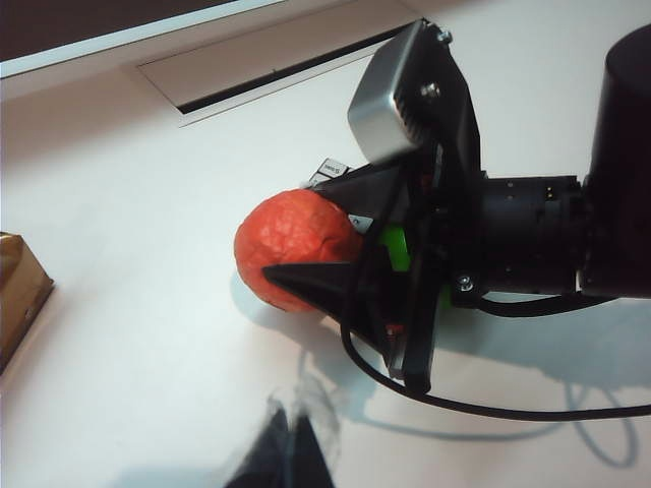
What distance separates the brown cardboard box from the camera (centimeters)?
~28.3 centimetres
